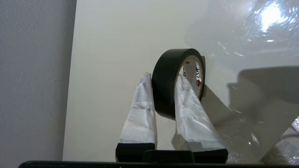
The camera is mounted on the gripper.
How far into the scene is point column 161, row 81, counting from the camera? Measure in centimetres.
Around 12.2 centimetres.
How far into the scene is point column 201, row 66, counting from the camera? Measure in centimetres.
Around 16.5 centimetres.
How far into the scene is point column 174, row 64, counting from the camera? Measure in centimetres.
Around 12.3 centimetres.
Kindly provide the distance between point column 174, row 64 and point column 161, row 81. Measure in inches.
About 0.7 inches, straight-line.
